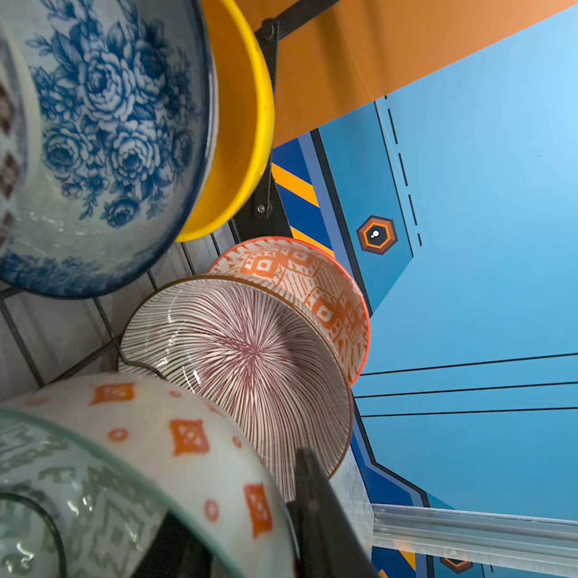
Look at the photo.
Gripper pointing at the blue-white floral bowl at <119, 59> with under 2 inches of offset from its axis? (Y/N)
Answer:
N.
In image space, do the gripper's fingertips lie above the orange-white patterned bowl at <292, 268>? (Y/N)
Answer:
N.
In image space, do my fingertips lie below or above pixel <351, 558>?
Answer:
Above.
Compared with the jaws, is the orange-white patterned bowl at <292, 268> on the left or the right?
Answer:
right
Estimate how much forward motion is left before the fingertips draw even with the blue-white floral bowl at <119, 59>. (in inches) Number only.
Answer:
3.5
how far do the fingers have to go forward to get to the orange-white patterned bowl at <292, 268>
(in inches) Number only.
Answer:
6.1
